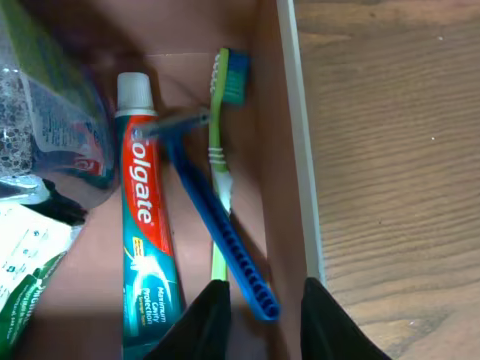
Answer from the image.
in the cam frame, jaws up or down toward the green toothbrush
up
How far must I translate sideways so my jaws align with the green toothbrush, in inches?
left by 0.6 inches
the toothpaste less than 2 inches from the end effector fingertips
no
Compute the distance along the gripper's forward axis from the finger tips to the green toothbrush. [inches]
roughly 4.8 inches
